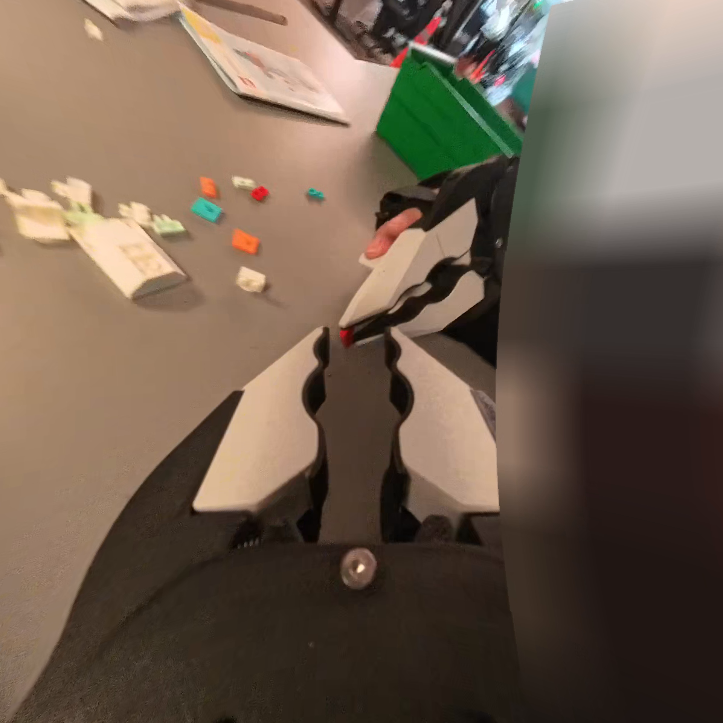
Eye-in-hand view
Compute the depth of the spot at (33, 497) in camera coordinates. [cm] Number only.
11.3
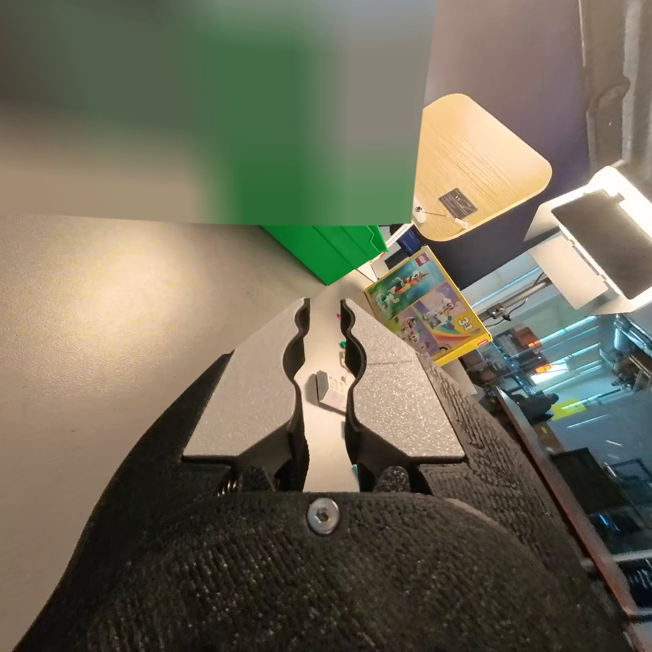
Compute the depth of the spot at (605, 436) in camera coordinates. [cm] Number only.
431.1
